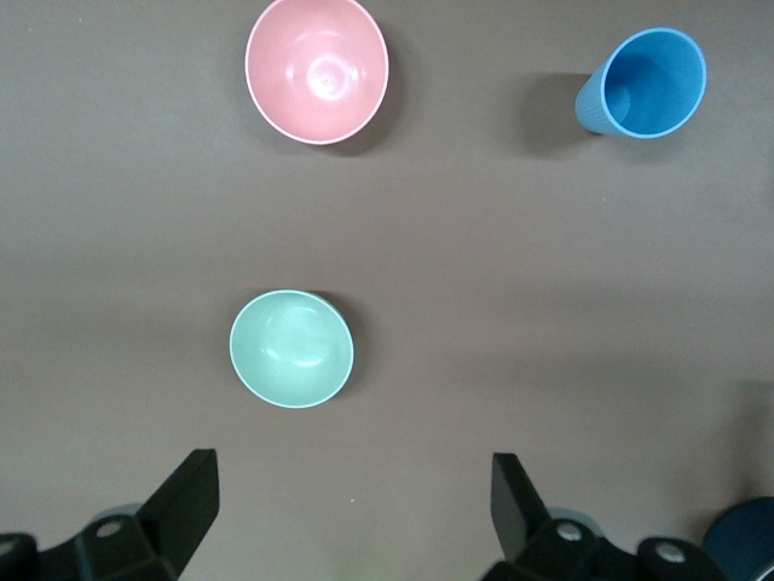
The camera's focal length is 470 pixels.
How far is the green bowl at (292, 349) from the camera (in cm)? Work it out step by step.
Physical size: about 13.6 cm
Opposite edges: (230, 349), (353, 349)
Apparent size = 353 - 230 = 123 px
Depth = focal length * physical size / apparent size = 470 * 13.6 / 123 = 52.0 cm
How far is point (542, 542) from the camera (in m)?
0.101
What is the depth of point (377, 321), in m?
0.545
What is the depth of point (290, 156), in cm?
50.7
